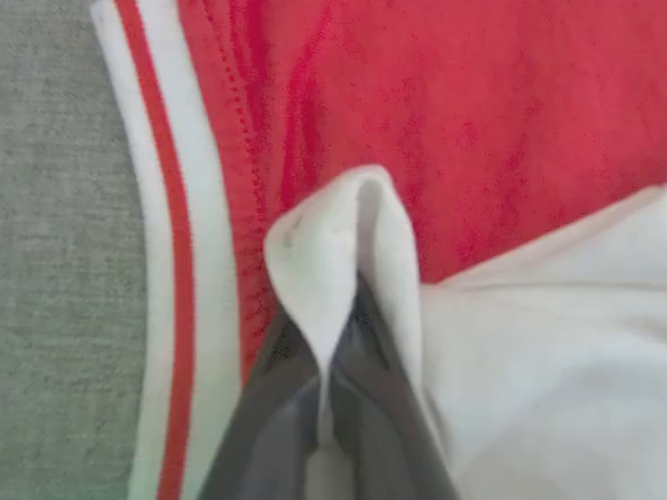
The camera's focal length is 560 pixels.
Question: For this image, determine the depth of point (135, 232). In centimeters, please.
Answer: Approximately 9.7 centimeters.

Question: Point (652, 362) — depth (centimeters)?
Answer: Approximately 9.7 centimeters.

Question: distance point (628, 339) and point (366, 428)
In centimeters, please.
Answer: That's roughly 5.1 centimeters.

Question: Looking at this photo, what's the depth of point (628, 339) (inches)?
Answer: Roughly 3.8 inches from the viewpoint.

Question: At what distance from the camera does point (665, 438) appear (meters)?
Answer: It's 0.095 meters away.

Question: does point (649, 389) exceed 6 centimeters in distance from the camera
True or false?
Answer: True

